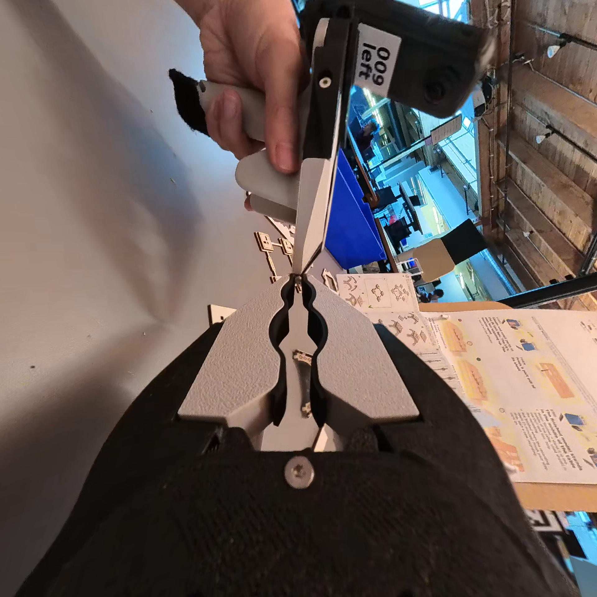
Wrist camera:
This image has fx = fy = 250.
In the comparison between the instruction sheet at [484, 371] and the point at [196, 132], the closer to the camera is the point at [196, 132].
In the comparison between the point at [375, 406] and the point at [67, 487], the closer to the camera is the point at [375, 406].
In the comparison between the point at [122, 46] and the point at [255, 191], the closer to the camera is the point at [255, 191].
